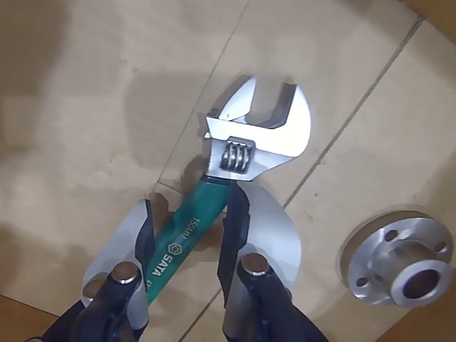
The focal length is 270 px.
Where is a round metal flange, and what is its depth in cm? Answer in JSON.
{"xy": [399, 263], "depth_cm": 12.3}
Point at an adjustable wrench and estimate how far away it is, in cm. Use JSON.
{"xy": [256, 132], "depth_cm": 11.0}
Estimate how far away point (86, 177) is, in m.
0.126
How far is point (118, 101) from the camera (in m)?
0.112
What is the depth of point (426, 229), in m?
0.125
